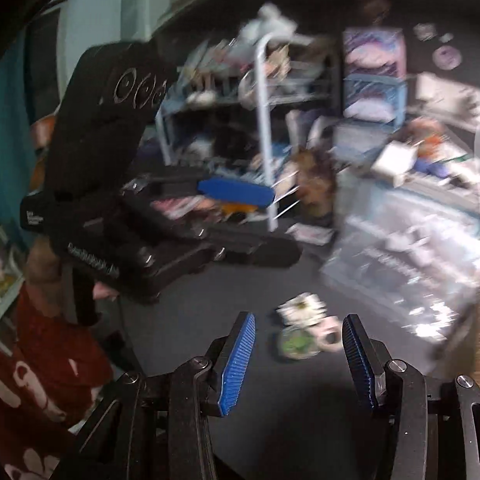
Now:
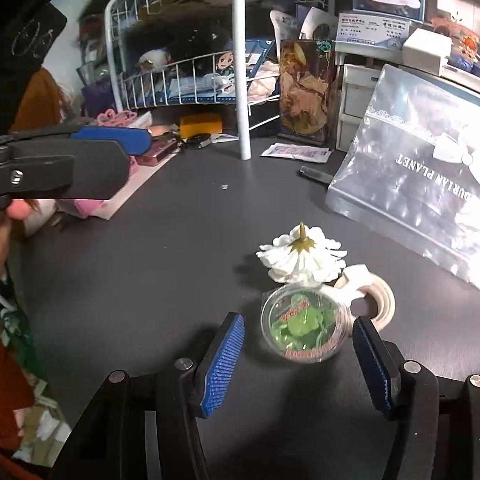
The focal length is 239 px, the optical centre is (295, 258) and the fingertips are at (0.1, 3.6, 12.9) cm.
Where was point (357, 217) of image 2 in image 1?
[338, 288]
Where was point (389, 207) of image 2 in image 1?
[358, 282]
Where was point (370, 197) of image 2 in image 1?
[347, 275]
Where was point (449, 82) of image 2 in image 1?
[405, 190]
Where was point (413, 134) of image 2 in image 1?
[377, 232]
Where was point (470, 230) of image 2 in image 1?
[415, 297]
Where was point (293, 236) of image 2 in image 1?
[297, 301]
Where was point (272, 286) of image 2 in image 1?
[283, 326]
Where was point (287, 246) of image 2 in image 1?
[293, 306]
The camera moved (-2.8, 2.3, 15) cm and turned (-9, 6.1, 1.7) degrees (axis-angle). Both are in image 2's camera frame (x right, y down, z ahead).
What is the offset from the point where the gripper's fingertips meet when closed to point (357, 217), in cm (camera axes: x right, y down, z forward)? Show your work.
Same point in image 1: (338, 288)
Lens distortion: small
Without the rotation = (338, 288) rotated by (9, -6.1, -1.7) degrees = (312, 249)
Disparity in x = 312 - 357 = -45 px
Pixels from centre = 312 - 295 = 17 px
Depth = (focal length * move right - pixels from centre * move ahead) / disparity = (239 * (-2.8) - 17 * 15) / (-45) = (-669.2 - 255) / (-45) = -924.2 / (-45) = 20.5 cm
Right of the camera: about 5.5 cm
Down from the camera: about -3.6 cm
From the fingertips = (right, down, depth) - fingertips = (5.5, -3.6, 20.5) - (0.1, 3.6, 12.9) = (5.4, -7.2, 7.6) cm
Would the fingertips close on that exact spot? no
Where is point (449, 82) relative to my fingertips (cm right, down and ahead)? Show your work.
Same point in image 1: (405, 190)
Lens distortion: too large to triangulate
Estimated depth: about 15.5 cm
Right of the camera: about 15.8 cm
Down from the camera: about -18.1 cm
From the fingertips = (right, down, depth) - fingertips = (15.8, -18.1, 15.5) - (0.1, 3.6, 12.9) = (15.7, -21.7, 2.6) cm
Would the fingertips close on that exact spot? no
